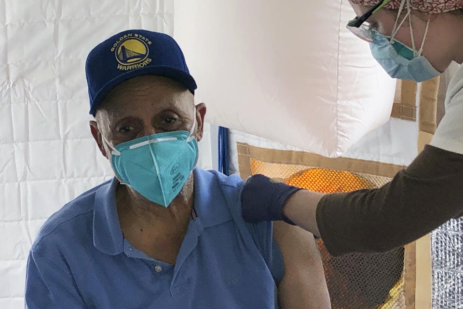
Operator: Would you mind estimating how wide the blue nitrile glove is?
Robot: 0.10 m wide.
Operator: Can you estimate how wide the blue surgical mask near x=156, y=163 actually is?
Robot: Around 0.14 m across.
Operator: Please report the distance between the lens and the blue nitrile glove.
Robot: It's about 1.35 m away.
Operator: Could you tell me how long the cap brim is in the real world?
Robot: I'd put the cap brim at 0.17 m.
